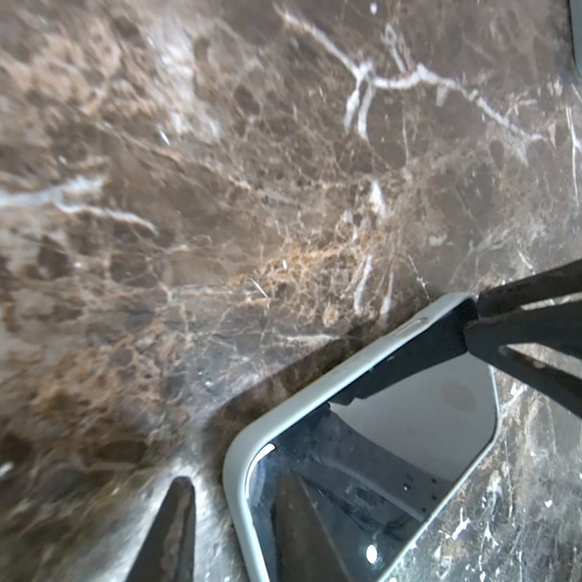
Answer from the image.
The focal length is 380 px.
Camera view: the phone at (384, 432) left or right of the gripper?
Right, that's it.

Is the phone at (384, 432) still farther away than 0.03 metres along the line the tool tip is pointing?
Yes

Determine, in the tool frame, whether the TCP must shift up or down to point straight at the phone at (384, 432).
It's down.

